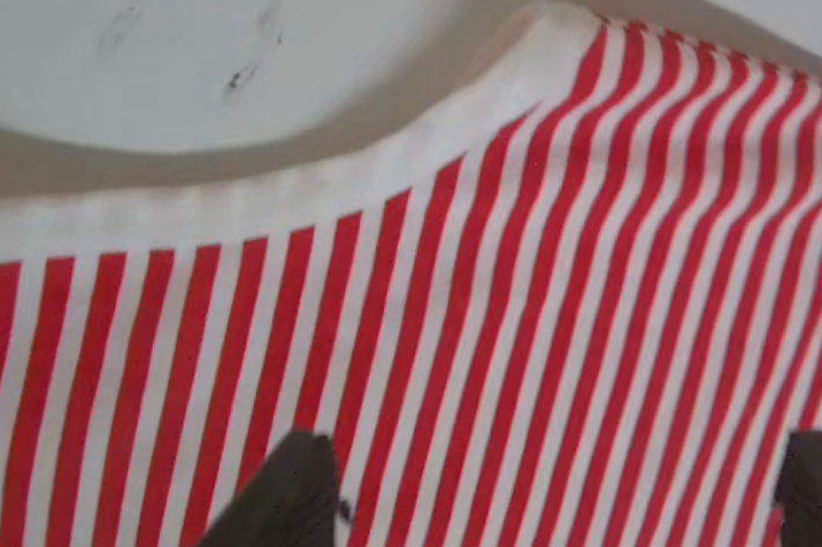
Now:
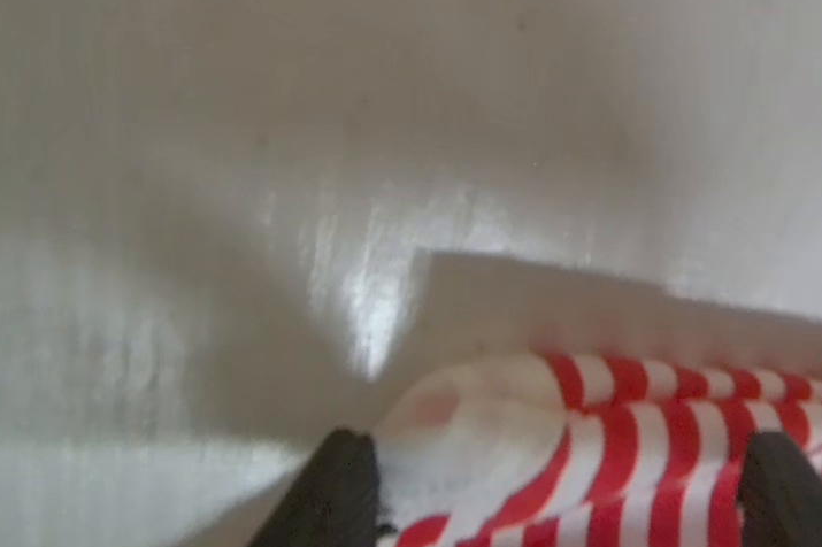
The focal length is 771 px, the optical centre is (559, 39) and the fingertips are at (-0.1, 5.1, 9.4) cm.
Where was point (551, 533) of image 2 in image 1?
[589, 136]
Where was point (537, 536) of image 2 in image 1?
[581, 135]
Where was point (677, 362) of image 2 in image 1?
[667, 30]
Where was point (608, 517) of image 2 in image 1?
[624, 135]
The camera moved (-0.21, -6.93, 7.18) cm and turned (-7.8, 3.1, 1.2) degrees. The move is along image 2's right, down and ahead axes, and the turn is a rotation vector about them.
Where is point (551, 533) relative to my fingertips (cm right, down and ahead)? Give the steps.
Same point in image 1: (589, 136)
Lens distortion: small
With the camera's turn undone = (589, 136) rotated by (7.8, -3.1, -1.2) degrees = (548, 30)
Disparity in y = 30 - 533 = -503 px
Pixels from centre = 30 - 39 = -9 px
Depth = (focal length * move down - pixels from centre * move ahead) / disparity = (771 * (-6.93) - (-9) * 7.18) / (-503) = (-5343.03 - (-64.62)) / (-503) = -5278.41 / (-503) = 10.5 cm
Right of the camera: about -0.1 cm
Down from the camera: about 6.3 cm
Offset = (right, down, depth) - fingertips = (-0.1, 6.3, 10.5) - (-0.1, 5.1, 9.4) = (0.0, 1.2, 1.1) cm
Would the fingertips close on that exact spot? maybe
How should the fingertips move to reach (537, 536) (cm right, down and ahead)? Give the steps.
Same point in image 1: (581, 135)
Lens distortion: small
With the camera's turn undone = (581, 135) rotated by (7.8, -3.1, -1.2) degrees = (540, 29)
Disparity in y = 29 - 536 = -507 px
Pixels from centre = 29 - 39 = -10 px
Depth = (focal length * move down - pixels from centre * move ahead) / disparity = (771 * (-6.93) - (-10) * 7.18) / (-507) = (-5343.03 - (-71.8)) / (-507) = -5271.23 / (-507) = 10.4 cm
Right of the camera: about -0.3 cm
Down from the camera: about 6.3 cm
Offset = (right, down, depth) - fingertips = (-0.3, 6.3, 10.4) - (-0.1, 5.1, 9.4) = (-0.2, 1.2, 1.0) cm
Would the fingertips close on that exact spot? maybe
